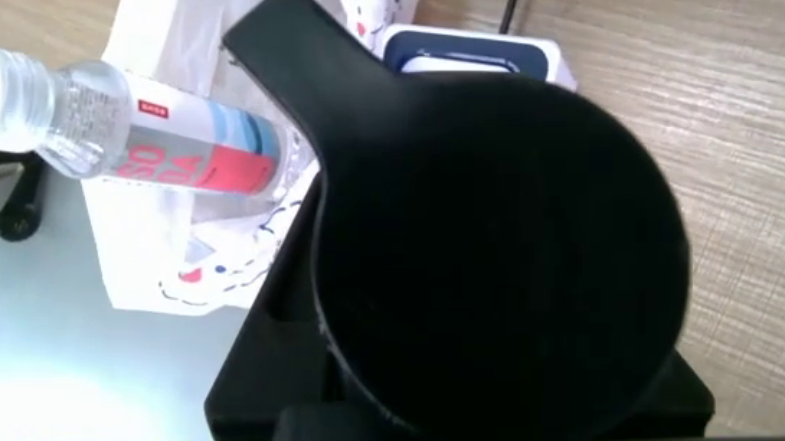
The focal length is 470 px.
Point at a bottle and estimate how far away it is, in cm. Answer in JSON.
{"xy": [111, 124], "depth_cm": 20.8}
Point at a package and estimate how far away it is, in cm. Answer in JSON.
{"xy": [187, 245], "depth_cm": 37.8}
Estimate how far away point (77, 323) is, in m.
1.52
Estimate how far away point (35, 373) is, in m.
1.58
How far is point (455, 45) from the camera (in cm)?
23.5
